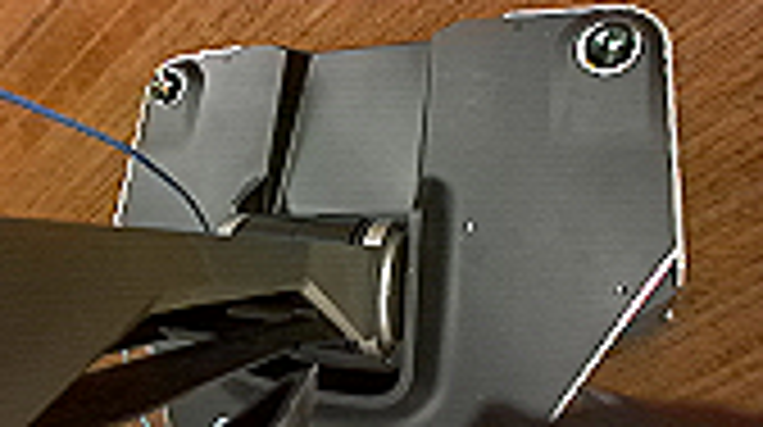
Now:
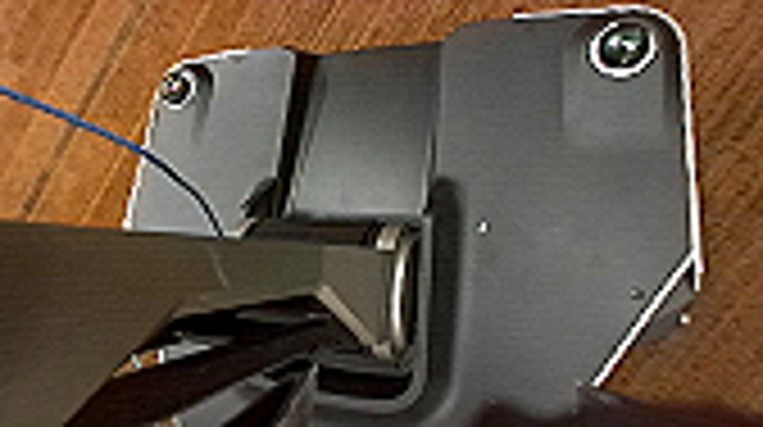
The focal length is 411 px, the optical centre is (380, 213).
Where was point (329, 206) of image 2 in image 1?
[319, 204]
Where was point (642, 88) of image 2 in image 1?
[627, 88]
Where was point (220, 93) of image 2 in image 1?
[211, 91]
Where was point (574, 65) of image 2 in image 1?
[561, 65]
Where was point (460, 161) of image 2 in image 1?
[449, 160]
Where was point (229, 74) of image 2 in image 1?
[220, 73]
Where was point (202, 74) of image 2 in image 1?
[192, 73]
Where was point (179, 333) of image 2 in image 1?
[164, 329]
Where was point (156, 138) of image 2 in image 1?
[147, 136]
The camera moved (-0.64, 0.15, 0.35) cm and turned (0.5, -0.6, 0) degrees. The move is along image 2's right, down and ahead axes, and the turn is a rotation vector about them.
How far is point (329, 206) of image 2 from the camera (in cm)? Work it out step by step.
Match in image 1: (319, 204)
Lens distortion: small
With the camera's turn undone = (319, 204) rotated by (-0.5, 0.6, 0) degrees = (323, 208)
Disparity in x = 323 - 329 = -6 px, too small to triangulate
Depth ≈ 48.6 cm
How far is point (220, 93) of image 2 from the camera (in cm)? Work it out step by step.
Match in image 1: (211, 91)
Lens distortion: small
With the camera's turn undone = (211, 91) rotated by (-0.5, 0.6, 0) degrees = (216, 95)
Disparity in x = 216 - 220 = -4 px, too small to triangulate
Depth ≈ 55.1 cm
